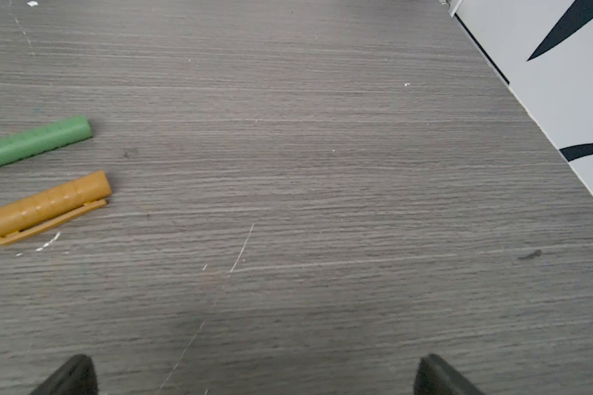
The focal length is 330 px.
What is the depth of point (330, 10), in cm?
33.2
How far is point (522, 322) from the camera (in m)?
0.17
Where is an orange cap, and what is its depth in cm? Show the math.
Location: (16, 221)
Edge pixels: (37, 194), (50, 228)
Size in the image = √((50 - 37)² + (228 - 194)²) = 36 px
True size ≈ 1.7 cm
Depth = focal length × true size / size in the image = 330 × 1.7 / 36 = 15.6 cm
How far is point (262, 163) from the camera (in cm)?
20.7
